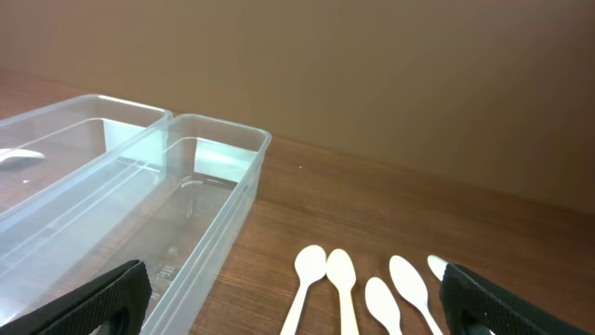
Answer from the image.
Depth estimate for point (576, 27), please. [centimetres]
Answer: 45.4 centimetres.
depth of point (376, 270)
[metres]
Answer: 0.358 metres.
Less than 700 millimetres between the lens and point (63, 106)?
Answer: Yes.
